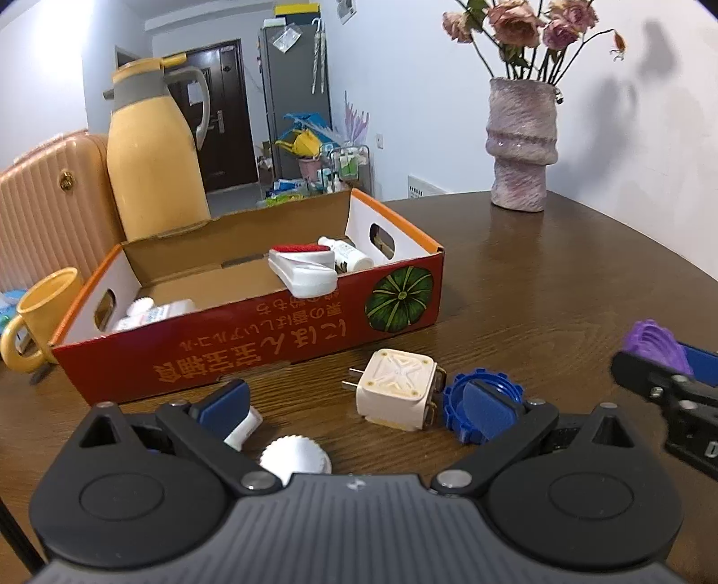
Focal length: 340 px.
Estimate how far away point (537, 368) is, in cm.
23.2
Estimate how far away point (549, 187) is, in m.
0.69
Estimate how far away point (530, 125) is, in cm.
44.1
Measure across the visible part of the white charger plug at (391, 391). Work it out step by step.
Real size ≈ 4.9 cm
Opposite edges: (383, 425), (401, 350)
Apparent size = √((401 − 383)² + (425 − 350)²) = 77 px
